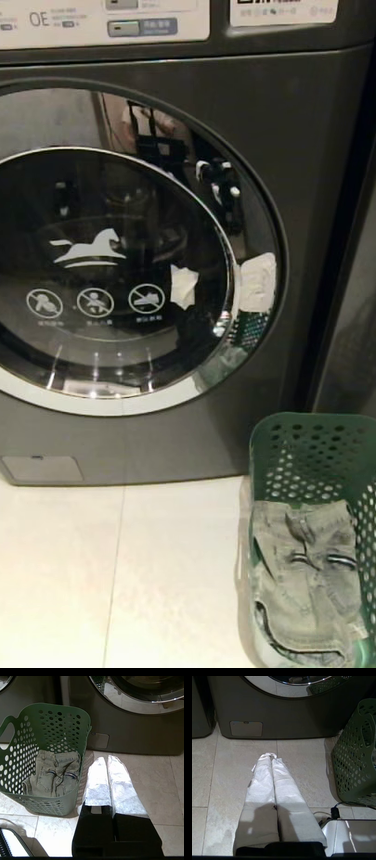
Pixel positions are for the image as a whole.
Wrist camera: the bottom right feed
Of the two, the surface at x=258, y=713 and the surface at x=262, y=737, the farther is the surface at x=262, y=737.
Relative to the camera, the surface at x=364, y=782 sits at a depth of 0.635 m.
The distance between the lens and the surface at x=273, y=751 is 0.919 m.
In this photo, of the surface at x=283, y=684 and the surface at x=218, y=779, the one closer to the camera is the surface at x=283, y=684.
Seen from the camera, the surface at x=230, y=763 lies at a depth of 0.835 m.
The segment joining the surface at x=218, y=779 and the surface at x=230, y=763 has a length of 0.110 m.
